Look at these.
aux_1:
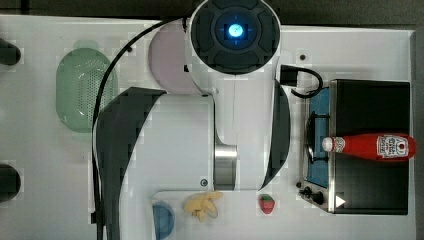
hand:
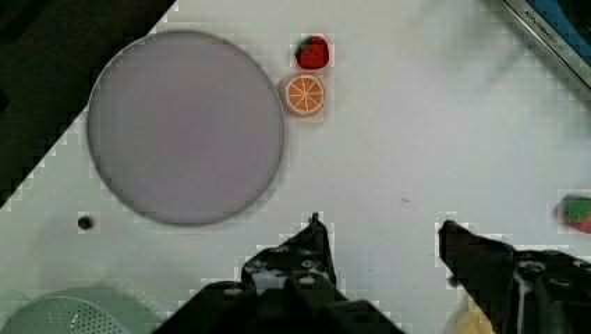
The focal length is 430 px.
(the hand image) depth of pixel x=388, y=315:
53.4 cm
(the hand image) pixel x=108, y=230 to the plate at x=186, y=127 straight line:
16.1 cm
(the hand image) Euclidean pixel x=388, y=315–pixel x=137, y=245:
32.1 cm
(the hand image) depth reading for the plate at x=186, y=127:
50.9 cm
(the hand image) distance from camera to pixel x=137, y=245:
52.8 cm
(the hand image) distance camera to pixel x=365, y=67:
52.7 cm
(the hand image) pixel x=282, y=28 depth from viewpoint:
51.6 cm
